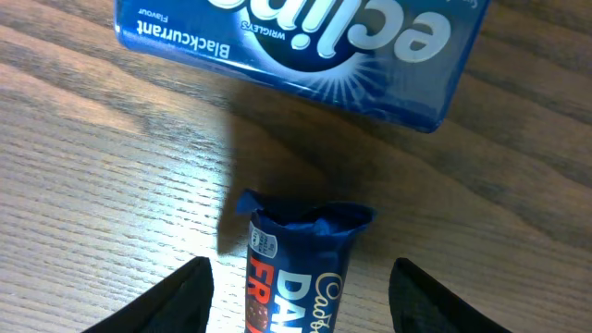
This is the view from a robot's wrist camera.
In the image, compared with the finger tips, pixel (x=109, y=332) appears lower.
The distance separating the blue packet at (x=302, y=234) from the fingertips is 2.0 centimeters.
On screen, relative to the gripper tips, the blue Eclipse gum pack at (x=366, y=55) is higher.
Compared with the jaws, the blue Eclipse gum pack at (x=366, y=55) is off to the right.
